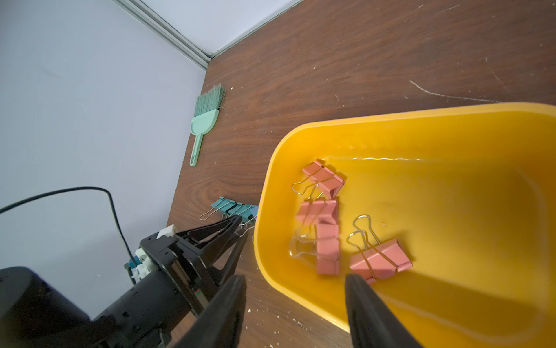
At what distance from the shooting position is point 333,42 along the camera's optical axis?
1.079ft

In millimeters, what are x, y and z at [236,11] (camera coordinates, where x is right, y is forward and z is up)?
(-121, 475, 373)

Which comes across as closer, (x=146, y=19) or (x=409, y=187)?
(x=409, y=187)

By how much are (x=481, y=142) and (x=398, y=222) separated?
0.303 feet

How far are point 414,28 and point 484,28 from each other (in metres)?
0.07

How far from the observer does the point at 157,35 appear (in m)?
0.54

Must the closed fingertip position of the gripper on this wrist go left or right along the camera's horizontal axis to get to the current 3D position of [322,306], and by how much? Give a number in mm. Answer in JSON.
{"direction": "right", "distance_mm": 30}

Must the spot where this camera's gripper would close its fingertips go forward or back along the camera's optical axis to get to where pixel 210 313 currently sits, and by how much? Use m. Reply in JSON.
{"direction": "back", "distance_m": 0.028}

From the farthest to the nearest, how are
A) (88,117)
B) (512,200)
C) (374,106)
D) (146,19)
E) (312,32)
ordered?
(146,19), (88,117), (312,32), (374,106), (512,200)

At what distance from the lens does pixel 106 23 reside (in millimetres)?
458

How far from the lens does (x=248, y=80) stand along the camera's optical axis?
1.497 ft

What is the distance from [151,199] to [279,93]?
0.43 metres

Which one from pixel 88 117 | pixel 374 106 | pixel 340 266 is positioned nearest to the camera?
pixel 340 266

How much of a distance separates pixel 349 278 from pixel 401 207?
143 millimetres

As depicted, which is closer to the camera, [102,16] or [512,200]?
[512,200]

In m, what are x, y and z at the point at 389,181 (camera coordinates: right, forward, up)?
(0.115, 0.216, -0.007)

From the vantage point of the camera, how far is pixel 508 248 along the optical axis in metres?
0.15

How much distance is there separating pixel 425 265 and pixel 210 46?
70.3 centimetres

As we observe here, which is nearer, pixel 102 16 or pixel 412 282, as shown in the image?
pixel 412 282

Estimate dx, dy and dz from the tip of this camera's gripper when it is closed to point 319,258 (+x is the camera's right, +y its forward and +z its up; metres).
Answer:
(0.038, 0.127, -0.037)

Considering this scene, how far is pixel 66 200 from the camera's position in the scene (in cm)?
41.0

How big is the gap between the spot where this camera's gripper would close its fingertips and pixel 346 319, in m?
0.09

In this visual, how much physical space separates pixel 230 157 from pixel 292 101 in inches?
6.64

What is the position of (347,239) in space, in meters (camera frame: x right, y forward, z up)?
(0.072, 0.224, -0.069)

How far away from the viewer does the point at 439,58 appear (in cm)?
22.5

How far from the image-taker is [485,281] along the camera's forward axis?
0.507 feet

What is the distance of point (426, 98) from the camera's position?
22.1 cm
